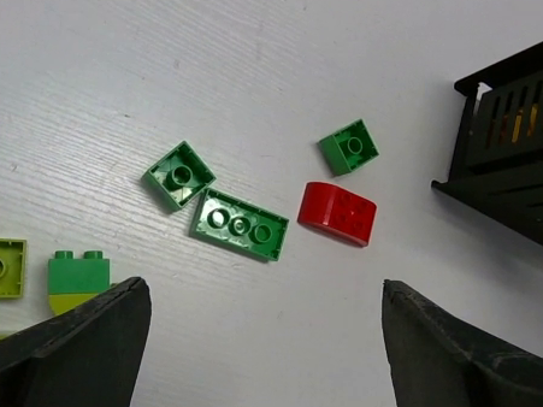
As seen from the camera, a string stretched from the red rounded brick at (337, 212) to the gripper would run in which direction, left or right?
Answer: left
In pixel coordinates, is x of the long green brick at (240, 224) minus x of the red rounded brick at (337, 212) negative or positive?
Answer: negative
